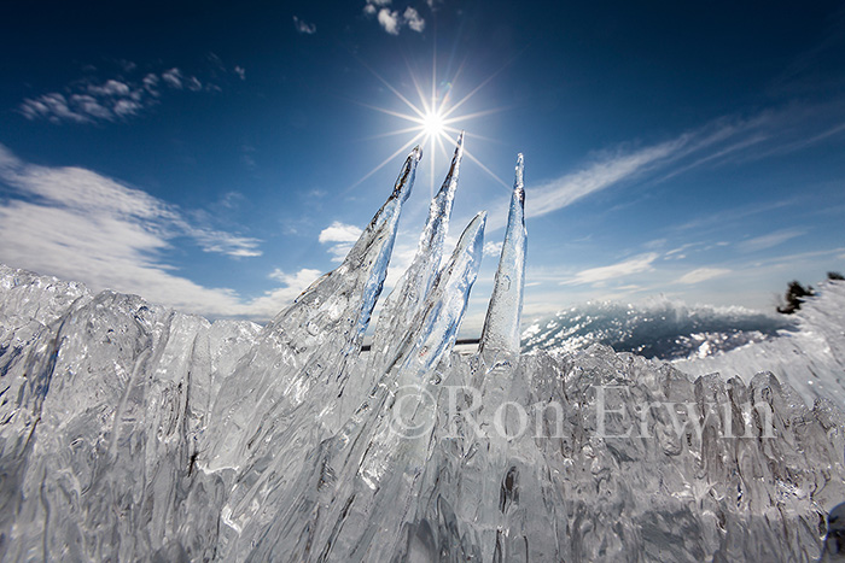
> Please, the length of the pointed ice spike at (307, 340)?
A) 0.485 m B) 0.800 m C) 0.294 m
C)
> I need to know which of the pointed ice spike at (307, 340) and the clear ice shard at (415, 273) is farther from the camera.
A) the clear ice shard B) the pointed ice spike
A)
